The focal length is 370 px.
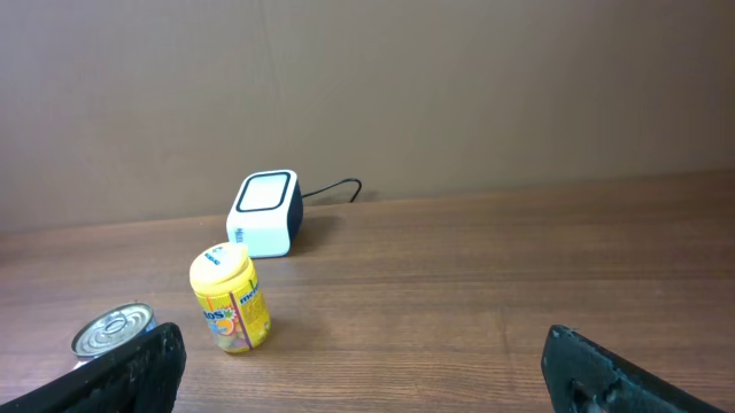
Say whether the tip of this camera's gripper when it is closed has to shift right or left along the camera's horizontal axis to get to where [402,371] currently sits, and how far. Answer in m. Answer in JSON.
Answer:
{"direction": "right", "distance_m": 0.033}

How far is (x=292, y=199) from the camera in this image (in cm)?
53.0

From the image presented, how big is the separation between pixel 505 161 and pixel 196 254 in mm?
505

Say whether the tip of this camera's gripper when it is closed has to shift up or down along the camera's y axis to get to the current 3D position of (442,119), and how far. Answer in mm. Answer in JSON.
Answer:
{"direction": "up", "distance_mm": 169}

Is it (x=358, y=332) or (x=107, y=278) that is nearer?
(x=358, y=332)

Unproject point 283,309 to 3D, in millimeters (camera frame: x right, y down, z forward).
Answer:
(-90, 115, 414)

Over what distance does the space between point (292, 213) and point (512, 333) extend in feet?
1.059

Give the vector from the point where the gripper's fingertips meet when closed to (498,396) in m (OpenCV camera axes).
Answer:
(0.102, 0.109, 0.184)

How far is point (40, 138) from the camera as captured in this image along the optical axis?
0.688m

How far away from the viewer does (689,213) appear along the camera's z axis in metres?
0.460

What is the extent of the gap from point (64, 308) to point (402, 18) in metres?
0.602

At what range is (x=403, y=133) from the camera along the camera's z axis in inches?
23.63

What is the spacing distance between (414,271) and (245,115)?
0.389 meters

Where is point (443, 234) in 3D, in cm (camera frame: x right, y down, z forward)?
(10.9, 4.0, 50.7)

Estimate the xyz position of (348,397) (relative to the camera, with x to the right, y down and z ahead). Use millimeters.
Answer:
(-12, 155, 298)

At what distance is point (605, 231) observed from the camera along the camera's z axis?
0.454m

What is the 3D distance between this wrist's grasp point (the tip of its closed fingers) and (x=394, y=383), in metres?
0.237

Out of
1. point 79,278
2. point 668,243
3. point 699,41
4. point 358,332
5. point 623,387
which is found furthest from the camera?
point 79,278

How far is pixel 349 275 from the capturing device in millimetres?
452

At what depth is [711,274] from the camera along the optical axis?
0.360 metres

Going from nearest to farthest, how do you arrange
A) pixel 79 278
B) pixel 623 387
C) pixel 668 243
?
pixel 623 387
pixel 668 243
pixel 79 278

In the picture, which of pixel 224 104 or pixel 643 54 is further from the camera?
pixel 224 104

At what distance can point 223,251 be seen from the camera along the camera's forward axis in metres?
0.349

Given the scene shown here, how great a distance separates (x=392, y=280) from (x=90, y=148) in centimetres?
62.8

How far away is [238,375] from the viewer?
33.6 cm

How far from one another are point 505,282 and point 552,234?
0.119 meters

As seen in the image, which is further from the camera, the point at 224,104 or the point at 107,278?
the point at 224,104
